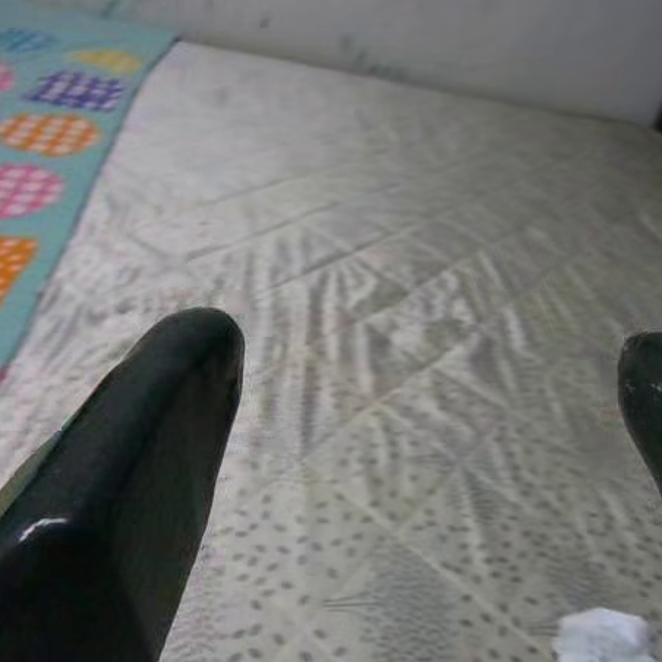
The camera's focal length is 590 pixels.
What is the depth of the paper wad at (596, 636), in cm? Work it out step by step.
Real size ≈ 6.8 cm
Edge pixels: (555, 636), (651, 636)
Apparent size = 651 - 555 = 96 px
Depth = focal length × real size / apparent size = 590 × 6.8 / 96 = 41.8 cm
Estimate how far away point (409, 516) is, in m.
0.47
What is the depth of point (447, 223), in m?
0.89
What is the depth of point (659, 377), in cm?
9.2
